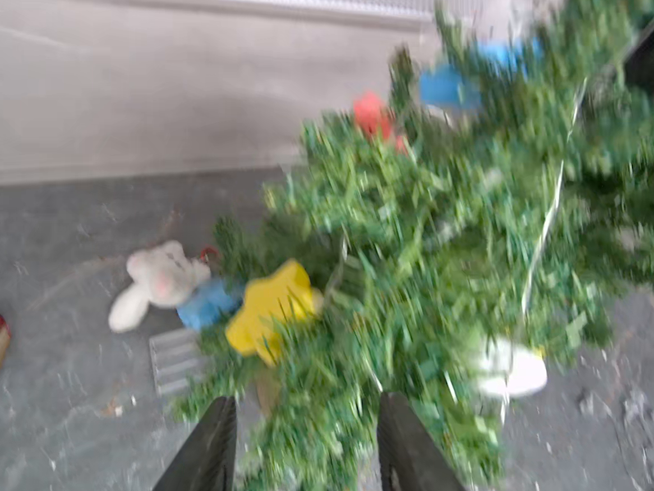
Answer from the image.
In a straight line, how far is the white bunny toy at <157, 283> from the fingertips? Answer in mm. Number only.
342
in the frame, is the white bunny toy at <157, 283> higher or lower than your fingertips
higher
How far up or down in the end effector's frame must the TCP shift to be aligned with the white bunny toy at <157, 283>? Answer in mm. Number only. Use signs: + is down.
160
